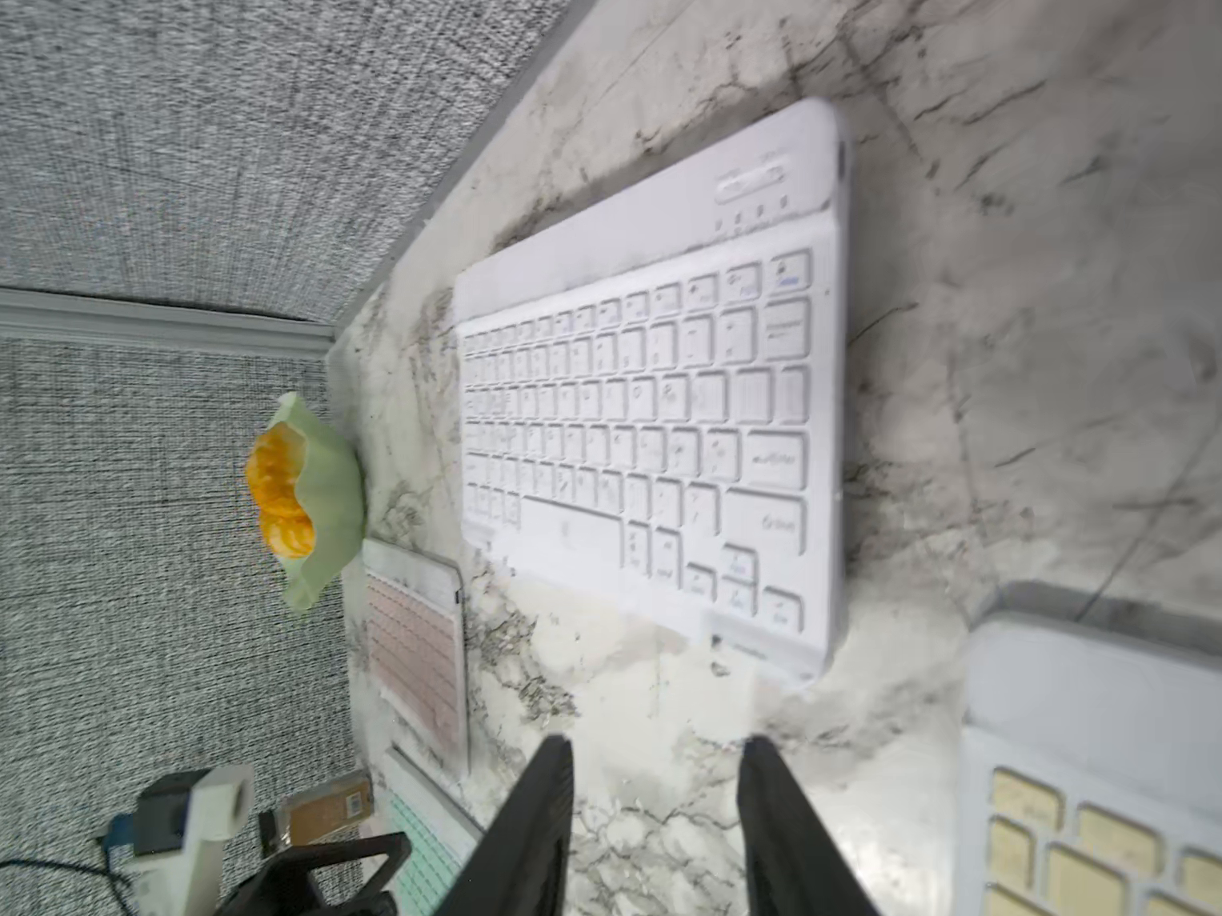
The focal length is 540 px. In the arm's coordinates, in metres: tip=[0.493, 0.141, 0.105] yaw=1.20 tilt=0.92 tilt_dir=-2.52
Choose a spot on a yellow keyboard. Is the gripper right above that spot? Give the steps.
Yellow keyboard: pixel (1191, 814)
Where the gripper would land: (895, 651)
Error right in the image ≈ 0.062 m
Error up in the image ≈ -0.017 m
Image right, in the arm's axes = (cos(yaw), sin(yaw)) = (cos(1.20), sin(1.20)) = (0.362, 0.932)
Image up, in the arm's axes = (-sin(yaw), cos(yaw)) = (-0.932, 0.362)
Move = error right × image right + error up × image up = 0.062 × (0.362, 0.932) + (-0.017) × (-0.932, 0.362) = (0.038, 0.052) m
Goal = tip + move = (0.493, 0.141) + (0.038, 0.052) = (0.531, 0.193) m
Length of the move = √(0.038² + 0.052²) = 0.064 m
Lined up (within 0.02 m)? 0.064 ≥ 0.02, so no
